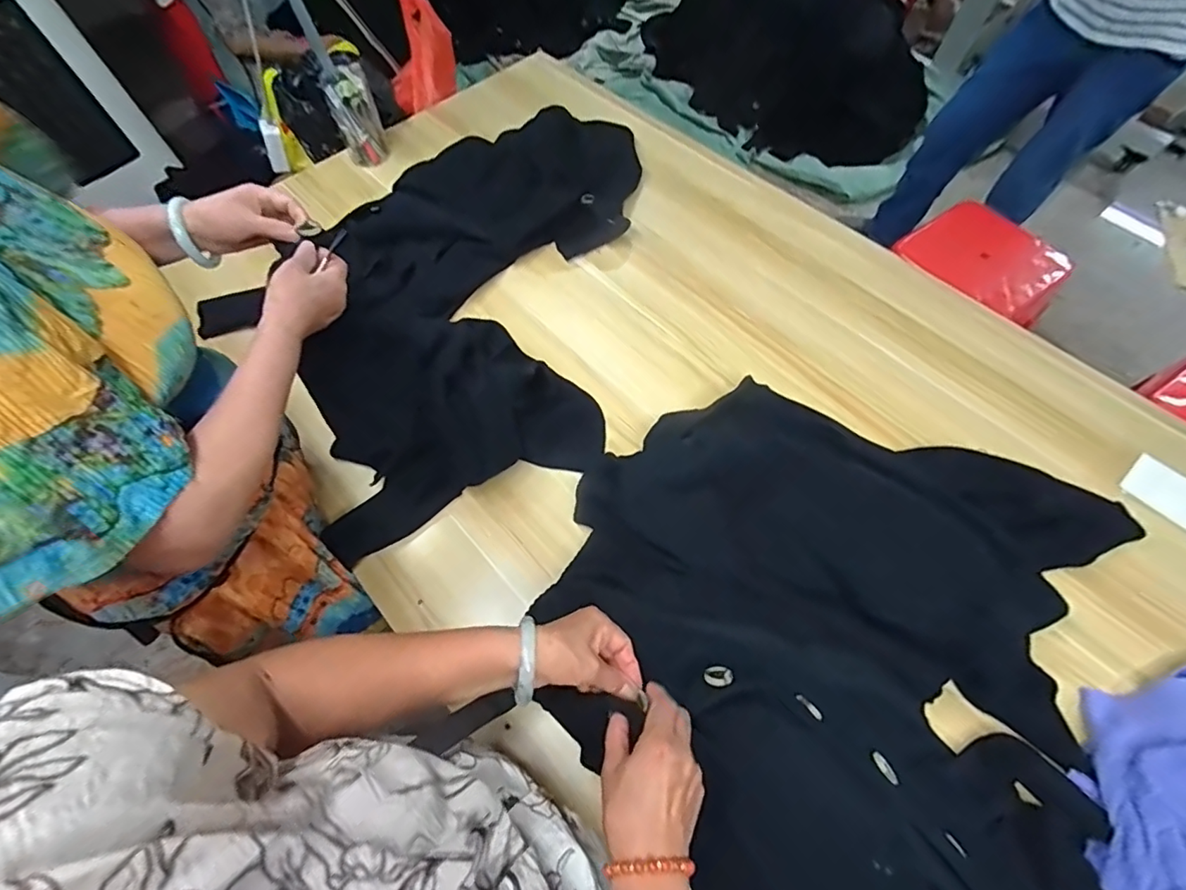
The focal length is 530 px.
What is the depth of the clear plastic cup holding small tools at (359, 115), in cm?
105.3
